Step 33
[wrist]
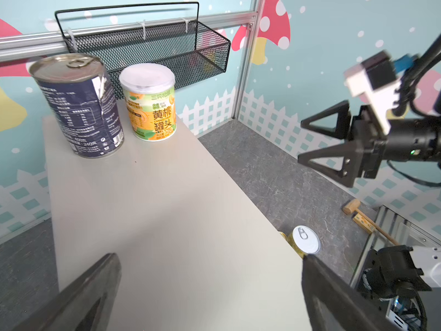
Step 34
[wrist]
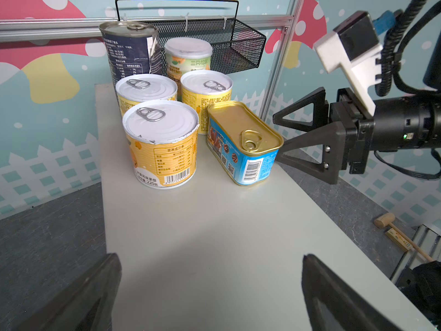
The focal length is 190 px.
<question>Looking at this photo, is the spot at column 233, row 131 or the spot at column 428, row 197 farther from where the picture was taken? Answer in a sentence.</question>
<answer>The spot at column 428, row 197 sits farther back.</answer>
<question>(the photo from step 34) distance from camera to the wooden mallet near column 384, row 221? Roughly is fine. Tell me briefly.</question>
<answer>Estimated at 64 cm.</answer>
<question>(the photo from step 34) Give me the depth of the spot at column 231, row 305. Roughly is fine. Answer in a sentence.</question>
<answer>I'd estimate 14 cm.</answer>
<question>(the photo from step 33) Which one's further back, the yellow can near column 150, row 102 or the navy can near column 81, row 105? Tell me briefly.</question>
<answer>The yellow can, by depth.</answer>
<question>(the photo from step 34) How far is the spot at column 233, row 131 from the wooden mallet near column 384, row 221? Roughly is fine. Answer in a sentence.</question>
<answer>The distance is about 70 cm.</answer>
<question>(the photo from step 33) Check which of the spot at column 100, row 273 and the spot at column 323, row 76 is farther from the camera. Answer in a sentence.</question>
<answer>My answer is the spot at column 323, row 76.</answer>
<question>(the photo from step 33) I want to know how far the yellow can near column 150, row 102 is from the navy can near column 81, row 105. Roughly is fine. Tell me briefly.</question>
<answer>Around 8 cm.</answer>
